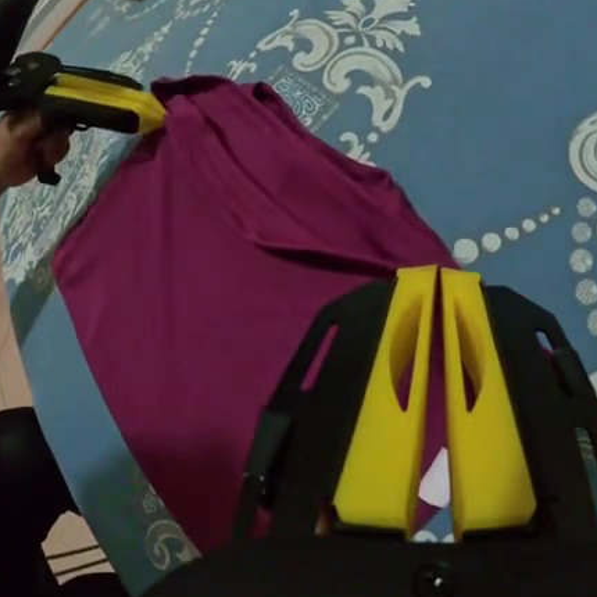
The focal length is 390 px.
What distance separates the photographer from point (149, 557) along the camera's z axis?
431 millimetres

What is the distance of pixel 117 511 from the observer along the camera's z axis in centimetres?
46.9

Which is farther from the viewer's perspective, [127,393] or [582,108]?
[127,393]

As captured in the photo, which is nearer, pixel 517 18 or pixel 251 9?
pixel 517 18

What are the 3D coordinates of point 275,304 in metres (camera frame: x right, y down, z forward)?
(-0.023, 0.006, 0.396)

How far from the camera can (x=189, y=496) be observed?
413mm

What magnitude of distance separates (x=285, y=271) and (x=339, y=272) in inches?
2.36

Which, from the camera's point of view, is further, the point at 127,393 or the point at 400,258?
the point at 127,393

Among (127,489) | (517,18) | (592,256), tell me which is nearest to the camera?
(592,256)

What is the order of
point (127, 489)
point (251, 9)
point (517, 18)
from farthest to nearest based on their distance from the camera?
point (251, 9) → point (127, 489) → point (517, 18)

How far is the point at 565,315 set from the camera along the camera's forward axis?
0.271m

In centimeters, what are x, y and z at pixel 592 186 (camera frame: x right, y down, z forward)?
(26.2, -10.6, 27.8)

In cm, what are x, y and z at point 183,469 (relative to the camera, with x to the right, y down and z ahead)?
(-13.7, 18.5, 42.1)

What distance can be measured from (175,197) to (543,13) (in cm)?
52.1

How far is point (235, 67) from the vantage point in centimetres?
55.2

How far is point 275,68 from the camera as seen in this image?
508 millimetres

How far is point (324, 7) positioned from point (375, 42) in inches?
5.50

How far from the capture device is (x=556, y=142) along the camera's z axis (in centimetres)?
30.3

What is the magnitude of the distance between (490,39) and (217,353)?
1.548 ft

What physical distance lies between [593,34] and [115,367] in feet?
2.335

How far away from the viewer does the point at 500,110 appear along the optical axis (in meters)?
0.338

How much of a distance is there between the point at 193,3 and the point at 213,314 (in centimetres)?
68.2

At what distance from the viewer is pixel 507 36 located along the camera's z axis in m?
0.351
